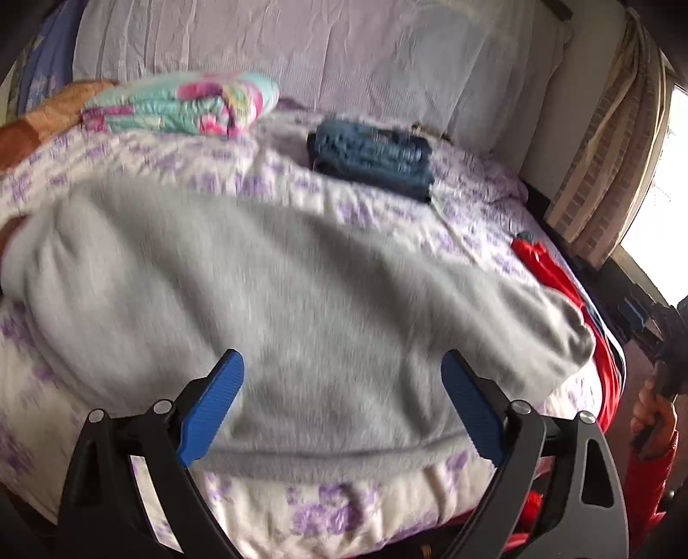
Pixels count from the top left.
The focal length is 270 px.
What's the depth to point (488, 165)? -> Around 84 cm.
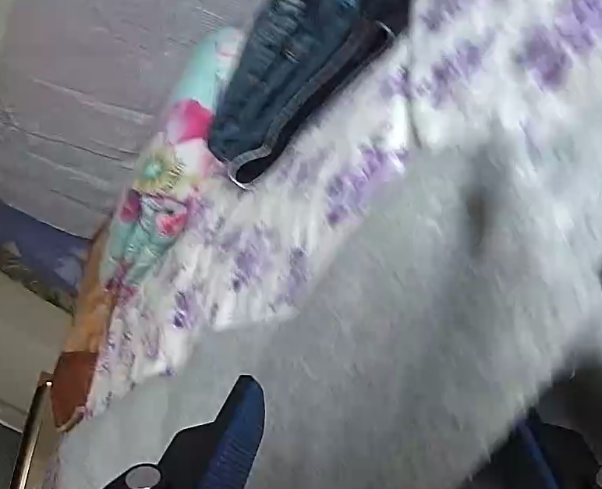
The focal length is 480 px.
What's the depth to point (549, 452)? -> Around 8 cm.
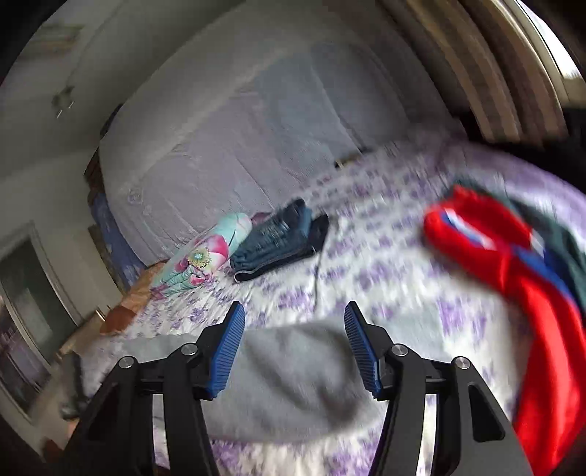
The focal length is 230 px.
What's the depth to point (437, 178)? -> Around 52 cm.
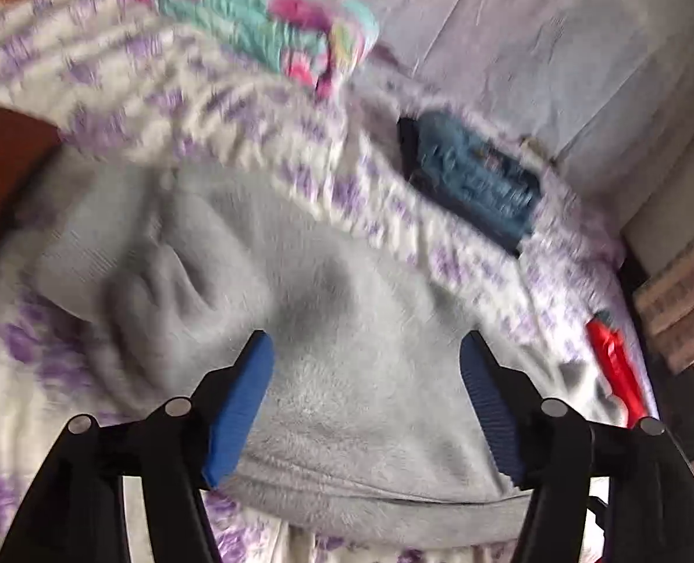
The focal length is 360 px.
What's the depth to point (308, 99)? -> Around 43 cm.
